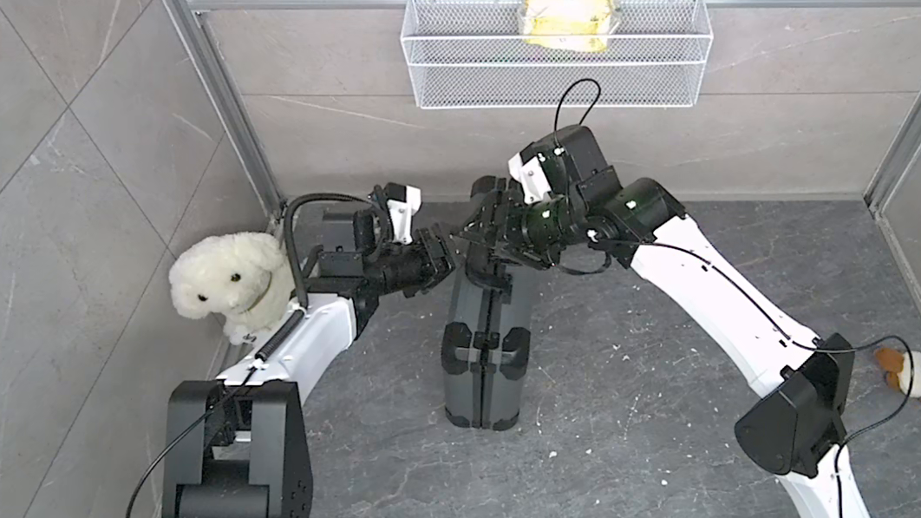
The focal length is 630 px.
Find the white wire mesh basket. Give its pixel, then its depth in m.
(457, 49), 0.918 m
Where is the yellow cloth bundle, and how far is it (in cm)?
(565, 8), 87.1 cm
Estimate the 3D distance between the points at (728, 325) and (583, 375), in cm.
45.0
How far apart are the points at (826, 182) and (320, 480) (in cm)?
105.3
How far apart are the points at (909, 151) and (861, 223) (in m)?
0.151
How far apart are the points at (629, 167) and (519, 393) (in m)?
0.498
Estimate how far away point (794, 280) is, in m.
1.118
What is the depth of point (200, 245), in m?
0.903
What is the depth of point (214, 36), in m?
1.008
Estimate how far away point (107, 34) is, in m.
0.813
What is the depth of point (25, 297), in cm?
68.2
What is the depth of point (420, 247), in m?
0.809
